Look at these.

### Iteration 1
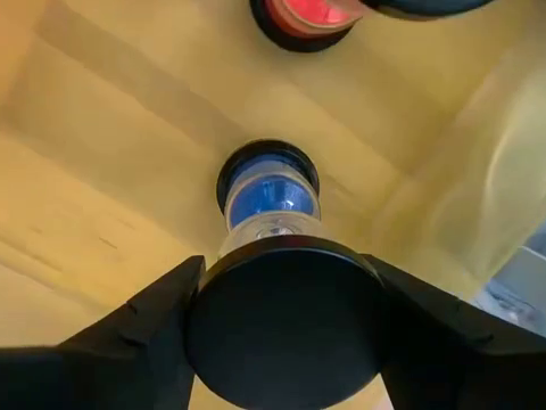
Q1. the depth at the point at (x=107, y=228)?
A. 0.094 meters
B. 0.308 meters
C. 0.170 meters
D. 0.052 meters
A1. C

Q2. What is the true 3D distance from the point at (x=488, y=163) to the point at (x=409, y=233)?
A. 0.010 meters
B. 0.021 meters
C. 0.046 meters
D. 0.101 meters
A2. C


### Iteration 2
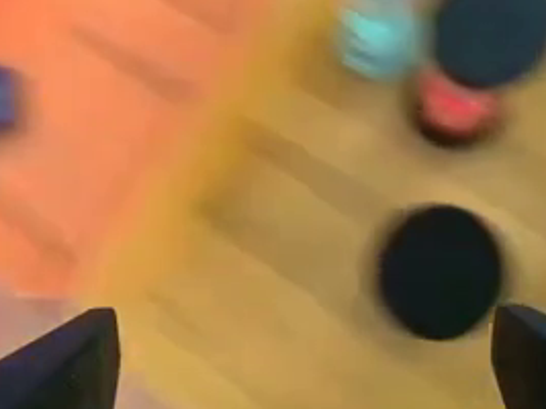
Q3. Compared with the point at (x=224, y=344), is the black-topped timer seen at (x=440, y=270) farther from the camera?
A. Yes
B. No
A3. B

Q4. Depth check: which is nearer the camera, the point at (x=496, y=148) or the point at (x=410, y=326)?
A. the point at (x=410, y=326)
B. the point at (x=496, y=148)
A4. A


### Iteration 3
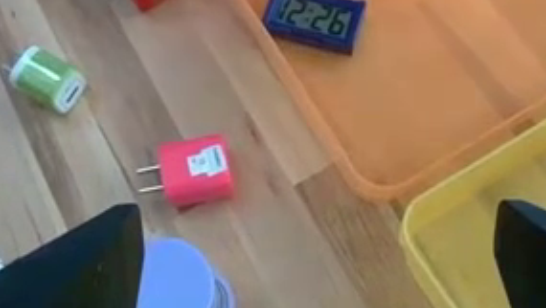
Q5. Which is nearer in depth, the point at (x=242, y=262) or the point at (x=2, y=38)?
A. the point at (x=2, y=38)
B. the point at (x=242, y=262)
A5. B


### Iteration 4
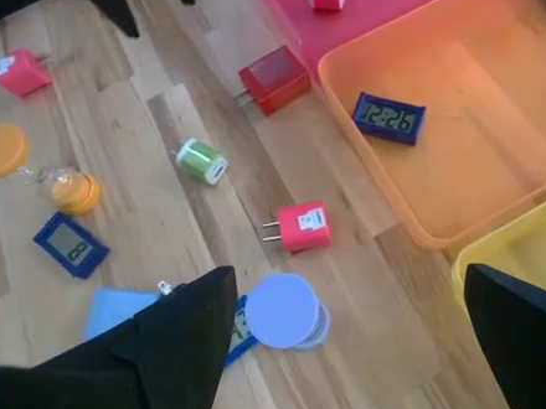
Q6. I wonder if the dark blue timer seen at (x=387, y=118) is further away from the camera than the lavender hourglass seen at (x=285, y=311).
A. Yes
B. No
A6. A

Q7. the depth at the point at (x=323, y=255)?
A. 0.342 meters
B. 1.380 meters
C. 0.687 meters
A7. A

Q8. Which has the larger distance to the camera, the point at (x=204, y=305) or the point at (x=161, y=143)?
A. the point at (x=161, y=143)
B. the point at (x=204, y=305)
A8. A

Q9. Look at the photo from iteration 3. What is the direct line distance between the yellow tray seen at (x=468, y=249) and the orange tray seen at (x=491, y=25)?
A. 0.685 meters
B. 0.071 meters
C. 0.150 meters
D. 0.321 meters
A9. C

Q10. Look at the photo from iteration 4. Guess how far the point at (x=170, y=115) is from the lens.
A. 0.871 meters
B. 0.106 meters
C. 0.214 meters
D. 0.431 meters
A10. D

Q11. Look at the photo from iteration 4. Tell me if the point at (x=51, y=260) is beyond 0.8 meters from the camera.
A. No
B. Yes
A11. A

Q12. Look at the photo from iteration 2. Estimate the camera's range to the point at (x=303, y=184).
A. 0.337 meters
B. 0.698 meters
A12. A

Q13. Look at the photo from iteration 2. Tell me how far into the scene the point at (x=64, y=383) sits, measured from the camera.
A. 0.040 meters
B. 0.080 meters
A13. B

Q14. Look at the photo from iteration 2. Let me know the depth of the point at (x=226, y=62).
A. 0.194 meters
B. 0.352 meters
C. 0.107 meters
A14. B

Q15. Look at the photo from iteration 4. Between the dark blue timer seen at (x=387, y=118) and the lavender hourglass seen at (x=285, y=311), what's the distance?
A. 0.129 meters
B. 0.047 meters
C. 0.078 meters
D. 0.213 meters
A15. D

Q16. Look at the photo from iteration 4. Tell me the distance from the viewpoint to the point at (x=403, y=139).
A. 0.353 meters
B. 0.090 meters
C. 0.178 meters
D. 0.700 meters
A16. A

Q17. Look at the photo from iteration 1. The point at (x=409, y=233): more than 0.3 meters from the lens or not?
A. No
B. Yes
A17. A

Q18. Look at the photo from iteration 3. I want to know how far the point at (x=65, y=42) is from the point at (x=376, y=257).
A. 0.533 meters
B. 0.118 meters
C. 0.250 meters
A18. C

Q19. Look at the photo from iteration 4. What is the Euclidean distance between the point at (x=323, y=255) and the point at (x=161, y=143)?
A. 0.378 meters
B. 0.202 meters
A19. B

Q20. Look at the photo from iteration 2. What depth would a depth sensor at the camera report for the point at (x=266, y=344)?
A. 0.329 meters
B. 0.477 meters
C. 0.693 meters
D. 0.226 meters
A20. A

